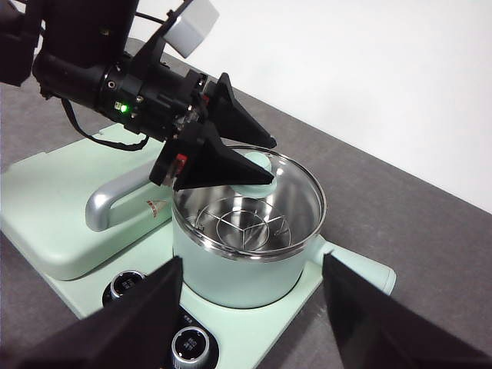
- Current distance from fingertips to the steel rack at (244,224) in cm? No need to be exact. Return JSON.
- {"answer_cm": 29}
